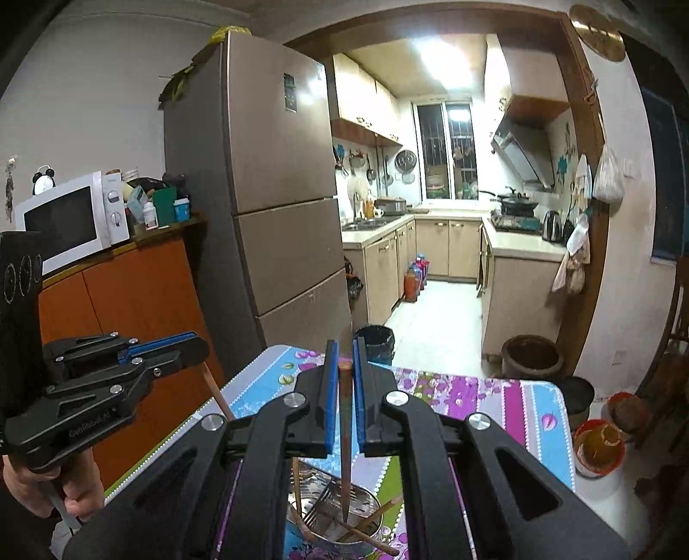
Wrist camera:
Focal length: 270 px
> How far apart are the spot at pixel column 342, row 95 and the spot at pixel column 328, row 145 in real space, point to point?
About 905 mm
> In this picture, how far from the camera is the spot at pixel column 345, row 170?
About 2435 mm
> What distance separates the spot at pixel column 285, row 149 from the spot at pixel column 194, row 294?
About 635 mm
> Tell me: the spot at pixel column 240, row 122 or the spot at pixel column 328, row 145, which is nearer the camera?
The spot at pixel column 240, row 122
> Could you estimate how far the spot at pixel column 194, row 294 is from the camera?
About 886 mm
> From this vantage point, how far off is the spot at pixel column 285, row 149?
About 856 mm
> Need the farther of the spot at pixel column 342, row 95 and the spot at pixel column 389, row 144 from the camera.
The spot at pixel column 389, row 144
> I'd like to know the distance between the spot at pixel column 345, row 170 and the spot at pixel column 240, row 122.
About 1893 mm
